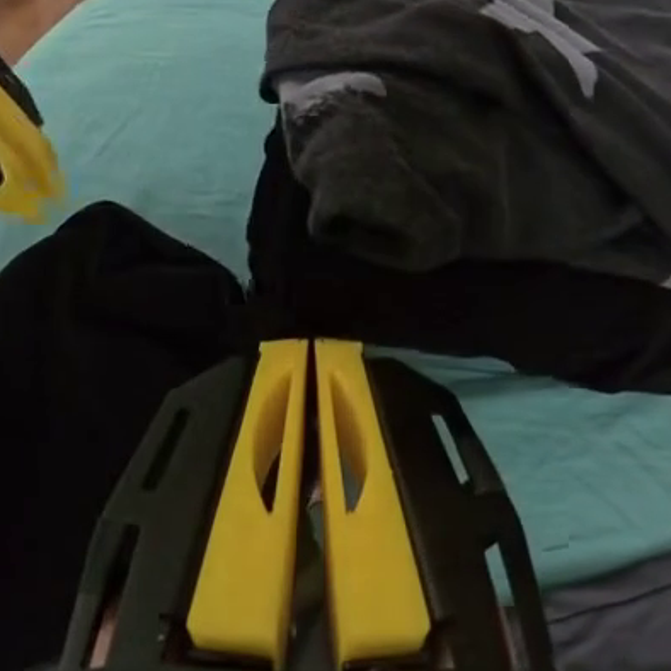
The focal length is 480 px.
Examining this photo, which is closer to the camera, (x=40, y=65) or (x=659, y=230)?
(x=659, y=230)

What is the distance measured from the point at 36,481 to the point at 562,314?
0.291 meters

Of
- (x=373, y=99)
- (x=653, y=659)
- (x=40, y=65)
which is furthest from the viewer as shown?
(x=40, y=65)

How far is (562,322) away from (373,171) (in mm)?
130

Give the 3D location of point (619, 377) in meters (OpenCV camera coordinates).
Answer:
(0.175, 0.024, 0.266)

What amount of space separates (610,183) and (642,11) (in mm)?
178

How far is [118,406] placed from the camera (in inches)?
9.66

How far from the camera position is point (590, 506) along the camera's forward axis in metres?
0.266

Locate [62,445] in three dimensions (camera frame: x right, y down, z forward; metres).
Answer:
(-0.153, 0.061, 0.238)

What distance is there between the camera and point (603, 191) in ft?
0.597

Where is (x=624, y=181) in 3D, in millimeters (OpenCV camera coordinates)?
(121, -64, 174)

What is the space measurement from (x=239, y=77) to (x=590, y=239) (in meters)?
0.348

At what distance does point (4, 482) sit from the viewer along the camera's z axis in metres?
0.222

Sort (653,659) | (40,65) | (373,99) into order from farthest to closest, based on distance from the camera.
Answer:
1. (40,65)
2. (653,659)
3. (373,99)

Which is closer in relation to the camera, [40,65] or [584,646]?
[584,646]

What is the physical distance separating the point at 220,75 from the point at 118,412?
32.0cm

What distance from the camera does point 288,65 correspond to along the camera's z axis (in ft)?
0.561

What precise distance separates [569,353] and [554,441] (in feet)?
0.226

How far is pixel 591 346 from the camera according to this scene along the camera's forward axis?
0.777 feet

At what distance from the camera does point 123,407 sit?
0.797 feet

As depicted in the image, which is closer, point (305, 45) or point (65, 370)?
point (305, 45)

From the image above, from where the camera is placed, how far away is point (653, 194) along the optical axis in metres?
0.175

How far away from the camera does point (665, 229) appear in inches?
7.20
